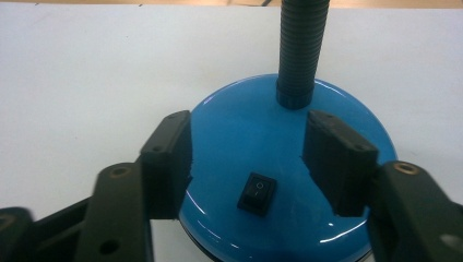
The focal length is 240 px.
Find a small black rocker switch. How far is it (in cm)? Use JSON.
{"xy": [256, 193], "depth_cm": 12.5}
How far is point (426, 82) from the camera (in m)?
0.188
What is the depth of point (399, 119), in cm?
17.0
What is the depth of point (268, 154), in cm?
14.0
